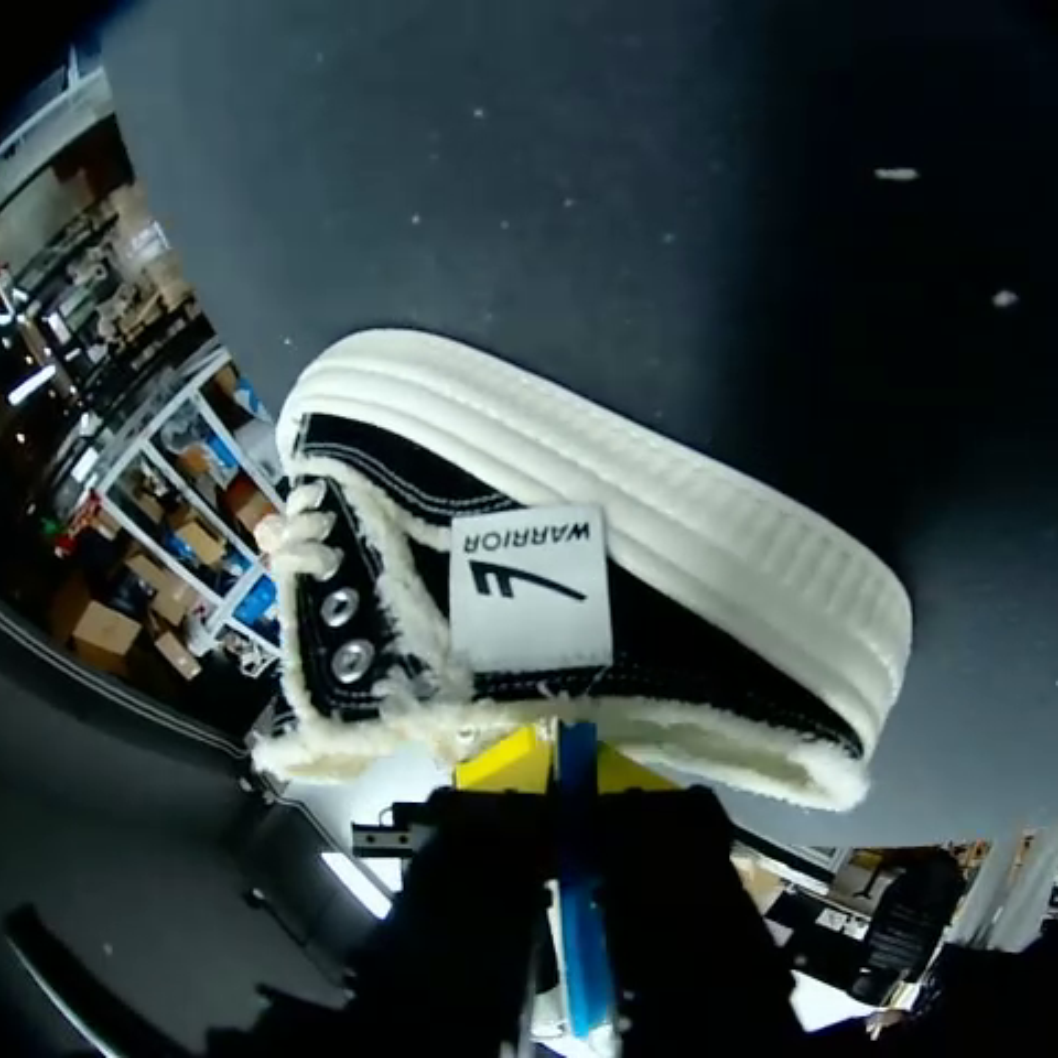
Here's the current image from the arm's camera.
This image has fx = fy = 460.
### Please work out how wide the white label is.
About 34 millimeters, judging by the image.

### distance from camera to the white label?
Close to 97 millimeters.

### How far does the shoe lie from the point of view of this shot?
Its depth is about 85 millimeters.

